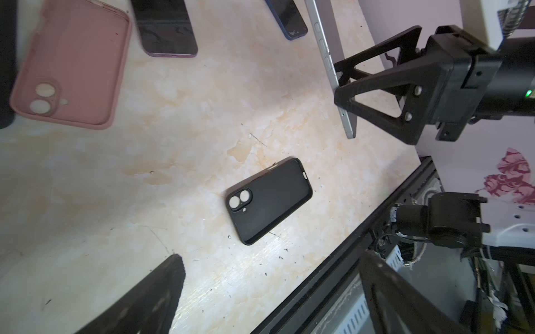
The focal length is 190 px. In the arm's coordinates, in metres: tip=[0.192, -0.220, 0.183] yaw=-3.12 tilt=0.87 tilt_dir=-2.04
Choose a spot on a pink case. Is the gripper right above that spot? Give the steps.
Pink case: pixel (78, 46)
Going straight down, the gripper lands at: (202, 236)
Offset right in the picture ≈ -0.155 m
Offset up in the picture ≈ 0.198 m
Picture right, in the arm's axes = (cos(yaw), sin(yaw)) = (cos(-3.12), sin(-3.12)) = (-1.000, -0.022)
Picture up, in the arm's axes = (-sin(yaw), cos(yaw)) = (0.022, -1.000)
Move = offset right · picture right + offset up · picture up = -0.155 · (-1.000, -0.022) + 0.198 · (0.022, -1.000) = (0.159, -0.195) m
New position = tip + move = (0.192, -0.220) + (0.159, -0.195) = (0.351, -0.415) m
Distance to move = √(0.159² + (-0.195)²) = 0.252 m
Lined up (within 0.02 m)? 0.252 ≥ 0.02, so no
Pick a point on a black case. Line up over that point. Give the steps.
Black case: pixel (281, 190)
Going straight down, the gripper lands at: (202, 236)
Offset right in the picture ≈ 0.117 m
Offset up in the picture ≈ 0.060 m
Picture right, in the arm's axes = (cos(yaw), sin(yaw)) = (cos(-3.12), sin(-3.12)) = (-1.000, -0.022)
Picture up, in the arm's axes = (-sin(yaw), cos(yaw)) = (0.022, -1.000)
Move = offset right · picture right + offset up · picture up = 0.117 · (-1.000, -0.022) + 0.060 · (0.022, -1.000) = (-0.116, -0.063) m
New position = tip + move = (0.192, -0.220) + (-0.116, -0.063) = (0.076, -0.283) m
Distance to move = √((-0.116)² + (-0.063)²) = 0.132 m
Lined up to begin with (within 0.02 m)? 0.132 ≥ 0.02, so no
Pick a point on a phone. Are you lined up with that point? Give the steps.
Phone: pixel (162, 17)
Going straight down, the gripper lands at: (202, 236)
Offset right in the picture ≈ -0.081 m
Offset up in the picture ≈ 0.274 m
Picture right, in the arm's axes = (cos(yaw), sin(yaw)) = (cos(-3.12), sin(-3.12)) = (-1.000, -0.022)
Picture up, in the arm's axes = (-sin(yaw), cos(yaw)) = (0.022, -1.000)
Move = offset right · picture right + offset up · picture up = -0.081 · (-1.000, -0.022) + 0.274 · (0.022, -1.000) = (0.087, -0.272) m
New position = tip + move = (0.192, -0.220) + (0.087, -0.272) = (0.279, -0.492) m
Distance to move = √(0.087² + (-0.272)²) = 0.286 m
Lined up (within 0.02 m)? 0.286 ≥ 0.02, so no
